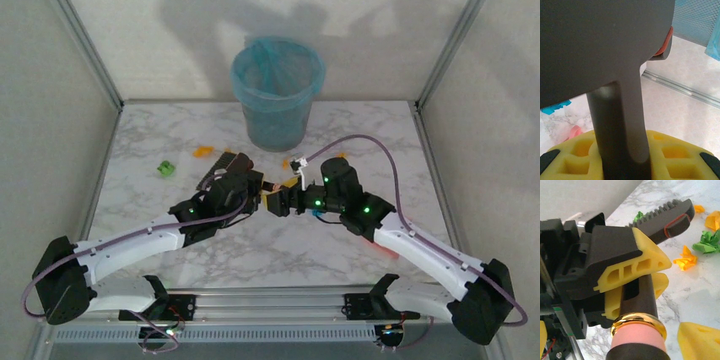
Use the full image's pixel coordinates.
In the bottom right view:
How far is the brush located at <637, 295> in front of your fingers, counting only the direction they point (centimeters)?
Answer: 1.3 cm.
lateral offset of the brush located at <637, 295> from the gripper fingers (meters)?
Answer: 0.016 m right.
